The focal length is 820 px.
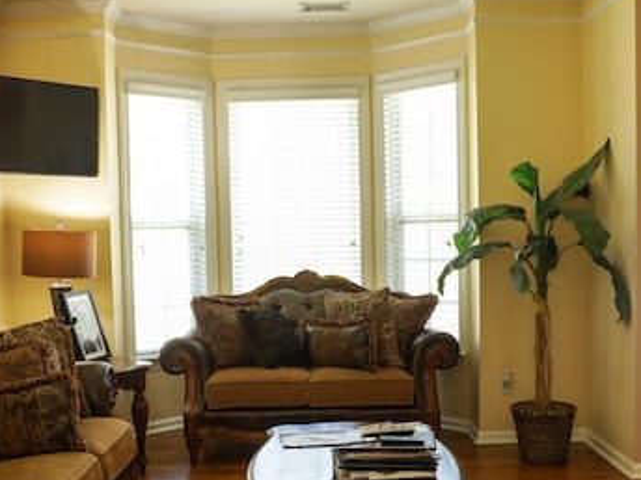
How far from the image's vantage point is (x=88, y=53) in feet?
16.3

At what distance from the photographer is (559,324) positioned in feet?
16.5

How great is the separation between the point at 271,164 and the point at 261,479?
3.24m

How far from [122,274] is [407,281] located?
75.6 inches

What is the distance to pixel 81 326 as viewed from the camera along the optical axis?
4543mm

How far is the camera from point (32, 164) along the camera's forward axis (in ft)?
15.0

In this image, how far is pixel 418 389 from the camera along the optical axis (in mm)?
4685

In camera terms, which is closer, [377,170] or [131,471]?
[131,471]

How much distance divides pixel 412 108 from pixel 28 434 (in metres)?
3.50

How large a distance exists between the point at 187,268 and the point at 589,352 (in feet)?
8.69

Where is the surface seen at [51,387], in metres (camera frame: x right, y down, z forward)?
(-1.04, 0.57, 3.10)

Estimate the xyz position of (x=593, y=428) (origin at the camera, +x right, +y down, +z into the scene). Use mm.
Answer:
(1640, 1142, 4970)

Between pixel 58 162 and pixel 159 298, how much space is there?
120cm

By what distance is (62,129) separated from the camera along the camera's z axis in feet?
15.5

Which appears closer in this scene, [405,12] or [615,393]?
[615,393]

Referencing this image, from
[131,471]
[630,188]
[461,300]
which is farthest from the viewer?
[461,300]

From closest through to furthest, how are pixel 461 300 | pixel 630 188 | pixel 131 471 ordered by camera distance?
pixel 131 471 → pixel 630 188 → pixel 461 300

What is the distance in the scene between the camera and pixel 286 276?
18.3 ft

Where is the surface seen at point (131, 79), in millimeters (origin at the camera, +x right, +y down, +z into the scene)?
(-1219, -1034, 5285)

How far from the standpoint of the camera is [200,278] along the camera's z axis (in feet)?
18.6

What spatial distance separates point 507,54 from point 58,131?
8.83ft

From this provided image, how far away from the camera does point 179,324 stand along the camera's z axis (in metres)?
5.56

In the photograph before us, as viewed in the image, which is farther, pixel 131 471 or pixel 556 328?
pixel 556 328
